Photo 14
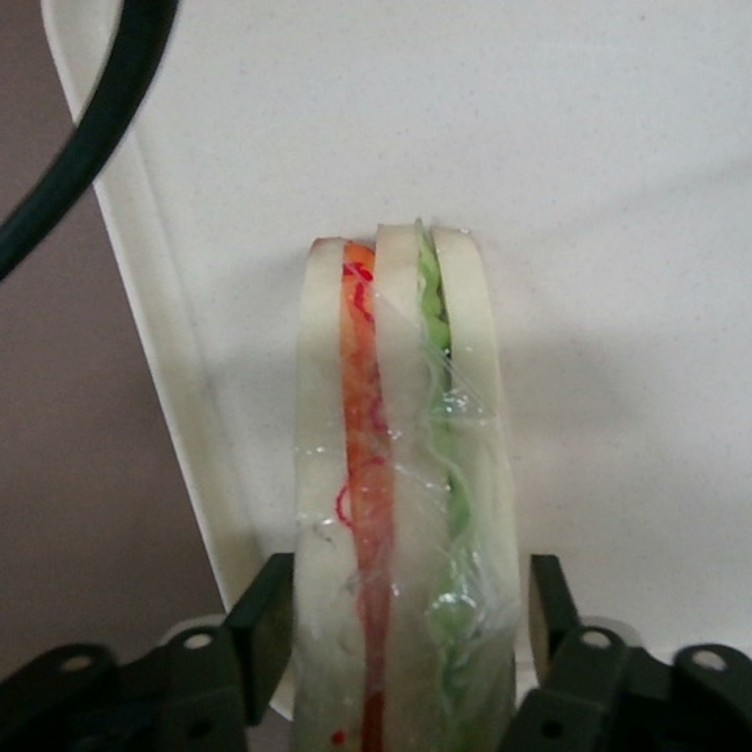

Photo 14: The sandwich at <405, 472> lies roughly 4.6 centimetres from the fingertips.
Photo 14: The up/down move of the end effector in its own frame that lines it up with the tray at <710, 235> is 9.1 centimetres up.
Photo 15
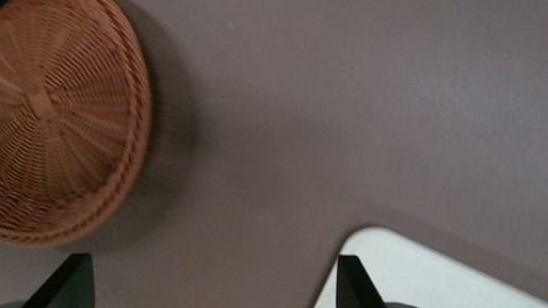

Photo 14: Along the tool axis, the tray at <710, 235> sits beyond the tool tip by 1.7 centimetres.
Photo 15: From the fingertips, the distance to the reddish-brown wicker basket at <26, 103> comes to 38.7 centimetres.
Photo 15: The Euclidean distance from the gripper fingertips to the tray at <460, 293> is 31.7 centimetres.
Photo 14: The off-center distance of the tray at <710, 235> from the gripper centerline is 8.0 centimetres right.
